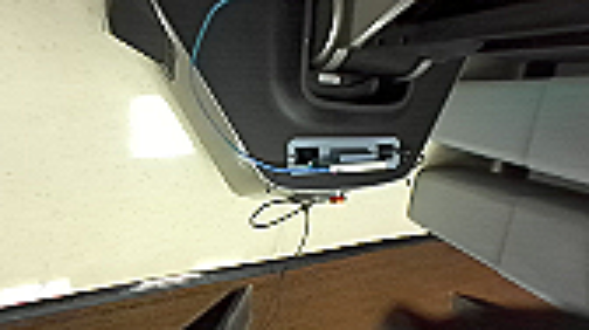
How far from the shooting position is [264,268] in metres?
0.923

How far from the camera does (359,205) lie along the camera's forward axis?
101.2 cm

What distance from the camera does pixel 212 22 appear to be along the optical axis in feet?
1.331

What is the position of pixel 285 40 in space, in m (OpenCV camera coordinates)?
(-0.012, -0.172, 0.438)

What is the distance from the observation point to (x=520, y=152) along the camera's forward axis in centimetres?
81.5

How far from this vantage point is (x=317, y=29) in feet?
1.365

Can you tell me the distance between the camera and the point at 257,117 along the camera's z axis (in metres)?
0.446

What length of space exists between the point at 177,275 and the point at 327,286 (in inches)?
18.62

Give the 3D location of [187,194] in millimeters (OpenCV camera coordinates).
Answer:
(-265, 74, 788)

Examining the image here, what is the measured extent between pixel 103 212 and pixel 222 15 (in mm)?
553

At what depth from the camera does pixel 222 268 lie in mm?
878

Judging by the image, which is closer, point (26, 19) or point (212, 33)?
point (212, 33)

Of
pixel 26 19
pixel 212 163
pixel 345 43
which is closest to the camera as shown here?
pixel 345 43

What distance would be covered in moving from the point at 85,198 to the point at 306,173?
532 millimetres

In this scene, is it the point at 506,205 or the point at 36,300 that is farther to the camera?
the point at 506,205

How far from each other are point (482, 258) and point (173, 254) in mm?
866

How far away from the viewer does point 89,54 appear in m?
0.641

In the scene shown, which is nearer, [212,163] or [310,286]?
[212,163]

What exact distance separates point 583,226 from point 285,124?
0.777 meters

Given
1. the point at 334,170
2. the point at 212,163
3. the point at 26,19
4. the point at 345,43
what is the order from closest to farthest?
the point at 345,43 < the point at 334,170 < the point at 26,19 < the point at 212,163

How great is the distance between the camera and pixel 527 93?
2.651 ft

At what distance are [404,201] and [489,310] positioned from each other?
105.3 centimetres

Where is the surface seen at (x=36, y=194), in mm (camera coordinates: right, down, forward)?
(-542, 63, 669)
